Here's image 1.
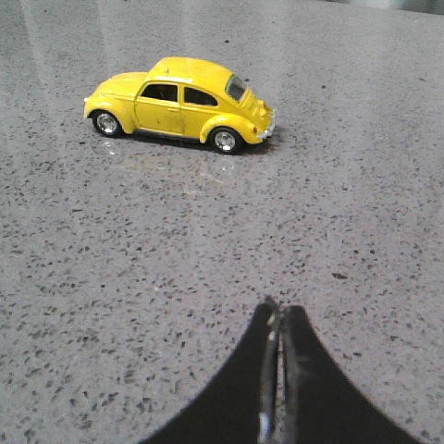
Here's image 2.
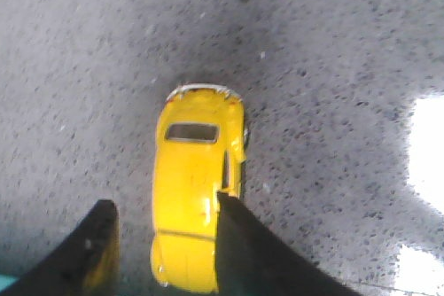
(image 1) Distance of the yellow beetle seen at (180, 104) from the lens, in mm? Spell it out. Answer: two hundred fifty millimetres
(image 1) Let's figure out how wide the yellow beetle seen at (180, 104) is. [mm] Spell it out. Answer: forty-seven millimetres
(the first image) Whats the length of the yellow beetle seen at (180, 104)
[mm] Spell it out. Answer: one hundred three millimetres
